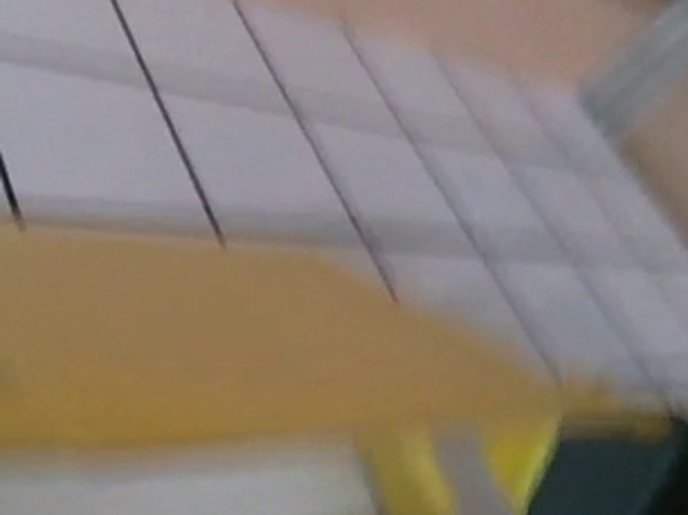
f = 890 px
1. Which is nearest the camera out of the paper box at pixel (176,338) and the spot at pixel (621,165)?
paper box at pixel (176,338)
2. Based on this photo, what's the distance between the paper box at pixel (176,338) and the spot at pixel (376,10), in cm?
45.1
3. Report the depth value at the spot at pixel (5,106). In cm, please.
38.1
